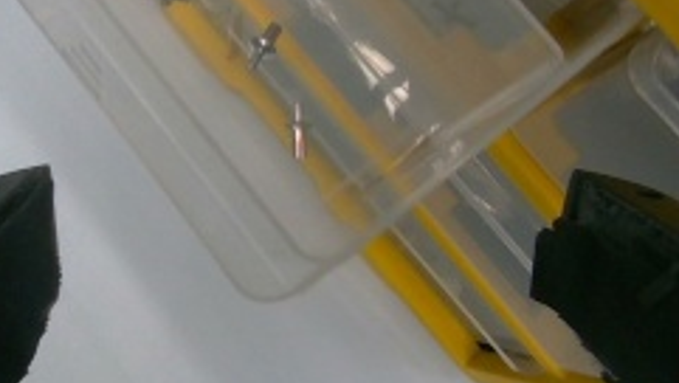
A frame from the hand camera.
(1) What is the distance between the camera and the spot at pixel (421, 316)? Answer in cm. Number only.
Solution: 39.8
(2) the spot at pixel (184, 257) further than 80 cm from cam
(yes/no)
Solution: No
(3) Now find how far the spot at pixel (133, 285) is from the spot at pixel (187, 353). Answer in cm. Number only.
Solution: 5.5
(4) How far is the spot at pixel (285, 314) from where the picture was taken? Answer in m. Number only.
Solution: 0.397
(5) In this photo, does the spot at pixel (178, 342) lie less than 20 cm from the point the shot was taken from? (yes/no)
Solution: No
